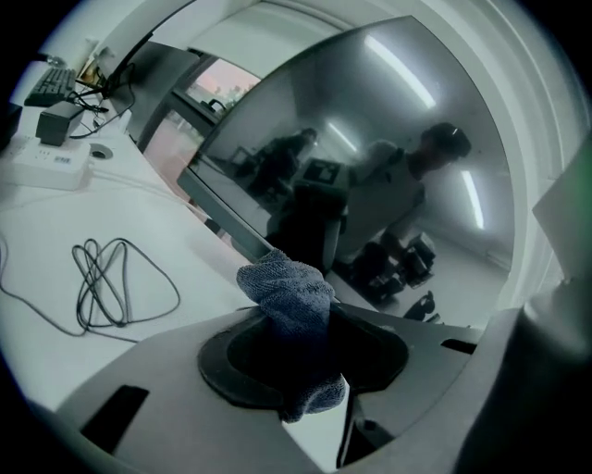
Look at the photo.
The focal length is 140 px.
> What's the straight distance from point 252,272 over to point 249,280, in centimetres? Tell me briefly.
It comes to 0.6 cm.
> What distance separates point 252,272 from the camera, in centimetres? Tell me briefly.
Its depth is about 9.5 cm.
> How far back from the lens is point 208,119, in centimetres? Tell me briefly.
Maybe 43.5 cm.
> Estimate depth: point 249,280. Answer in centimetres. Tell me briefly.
Looks like 9.3 cm.
